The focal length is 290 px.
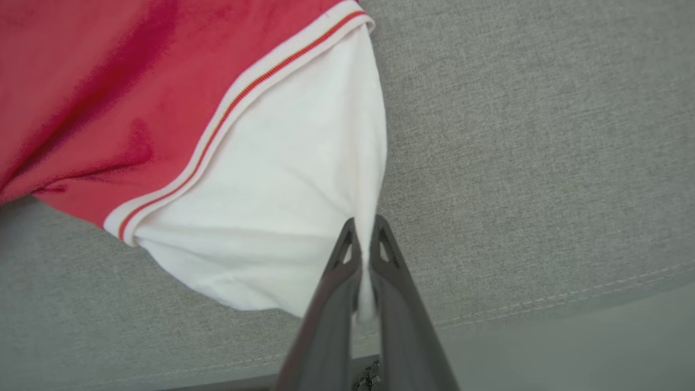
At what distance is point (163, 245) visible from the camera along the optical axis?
0.142 m

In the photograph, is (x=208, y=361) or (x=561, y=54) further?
(x=208, y=361)

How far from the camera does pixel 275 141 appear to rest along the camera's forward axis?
138 mm

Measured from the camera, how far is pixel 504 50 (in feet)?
0.430

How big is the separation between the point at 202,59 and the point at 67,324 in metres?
0.162

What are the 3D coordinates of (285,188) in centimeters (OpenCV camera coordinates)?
(-2.8, -0.3, 13.6)

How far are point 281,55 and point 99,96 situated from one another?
0.329ft

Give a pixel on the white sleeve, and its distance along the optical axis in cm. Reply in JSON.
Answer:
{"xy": [283, 196], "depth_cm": 13.6}

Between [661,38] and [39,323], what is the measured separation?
13.82 inches

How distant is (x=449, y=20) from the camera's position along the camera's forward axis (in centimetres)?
13.4

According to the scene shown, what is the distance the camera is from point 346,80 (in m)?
0.130

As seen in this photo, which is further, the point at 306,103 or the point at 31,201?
the point at 31,201

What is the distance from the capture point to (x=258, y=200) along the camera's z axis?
0.452ft

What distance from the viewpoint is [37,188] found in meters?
0.154

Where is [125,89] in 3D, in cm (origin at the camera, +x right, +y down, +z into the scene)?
(-11.5, -5.5, 15.2)

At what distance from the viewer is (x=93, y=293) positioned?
0.154 metres

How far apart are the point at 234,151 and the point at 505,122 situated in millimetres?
128
